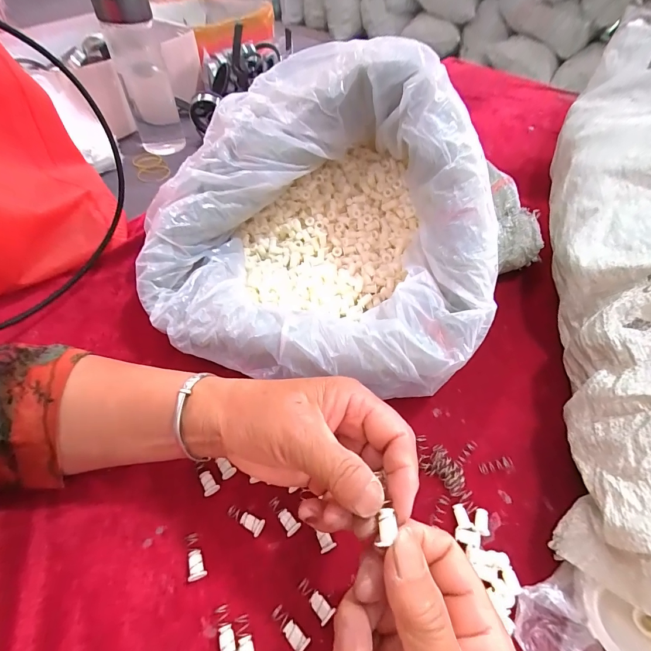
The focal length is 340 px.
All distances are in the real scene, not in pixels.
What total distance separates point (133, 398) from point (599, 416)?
321 millimetres

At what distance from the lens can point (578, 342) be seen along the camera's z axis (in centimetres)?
30.0

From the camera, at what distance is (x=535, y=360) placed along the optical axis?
34.7cm

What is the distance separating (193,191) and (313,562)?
32.4 cm

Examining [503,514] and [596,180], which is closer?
[503,514]

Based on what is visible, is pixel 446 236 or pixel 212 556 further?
pixel 446 236

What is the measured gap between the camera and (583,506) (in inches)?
9.72

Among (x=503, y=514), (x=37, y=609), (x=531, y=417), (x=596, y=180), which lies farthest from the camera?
(x=596, y=180)

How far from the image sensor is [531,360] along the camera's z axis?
1.141 ft

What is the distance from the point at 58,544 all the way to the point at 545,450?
37.3cm

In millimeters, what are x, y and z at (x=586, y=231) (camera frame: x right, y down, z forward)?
(273, -98, 359)

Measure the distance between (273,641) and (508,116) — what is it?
2.879 feet

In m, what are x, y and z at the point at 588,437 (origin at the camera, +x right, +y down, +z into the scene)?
(0.193, 0.082, 0.252)

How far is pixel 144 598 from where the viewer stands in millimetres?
220

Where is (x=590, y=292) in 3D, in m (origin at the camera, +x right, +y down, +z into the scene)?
(0.247, -0.031, 0.321)

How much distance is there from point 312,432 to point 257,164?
279mm

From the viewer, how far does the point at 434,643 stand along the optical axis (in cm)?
13.2

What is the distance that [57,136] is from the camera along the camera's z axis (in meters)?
0.366

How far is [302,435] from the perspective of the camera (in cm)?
17.0

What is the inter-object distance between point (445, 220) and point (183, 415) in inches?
9.82

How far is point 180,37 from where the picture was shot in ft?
2.282

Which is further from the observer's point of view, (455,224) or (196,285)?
(196,285)

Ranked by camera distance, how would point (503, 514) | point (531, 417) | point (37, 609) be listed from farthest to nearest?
point (531, 417) > point (503, 514) > point (37, 609)
